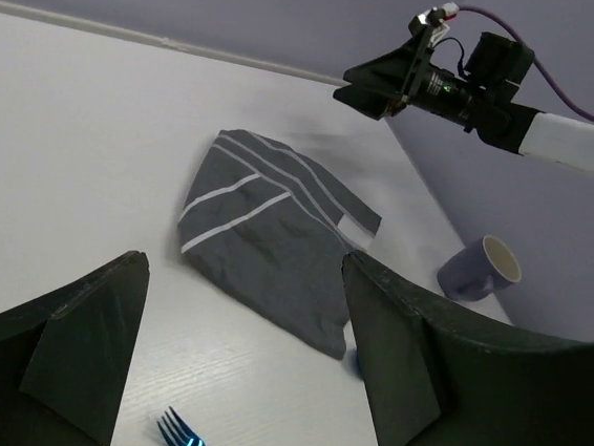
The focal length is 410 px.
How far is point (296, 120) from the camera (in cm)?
71.5
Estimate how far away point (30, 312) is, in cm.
9.0
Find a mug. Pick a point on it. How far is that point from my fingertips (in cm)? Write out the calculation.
Where the fingertips would meet: at (245, 256), depth ≈ 14.9 cm
Mug: at (485, 268), depth ≈ 60.6 cm
Ahead = object depth - fingertip depth = 60.6 - 14.9 = 45.7 cm
Right of the fingertips ≈ 33.9 cm
Down from the fingertips ≈ 6.8 cm
Straight-line distance = sqrt(ahead^2 + right^2 + down^2) = sqrt(45.7^2 + 33.9^2 + 6.8^2) = 57.3 cm
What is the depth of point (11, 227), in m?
0.37
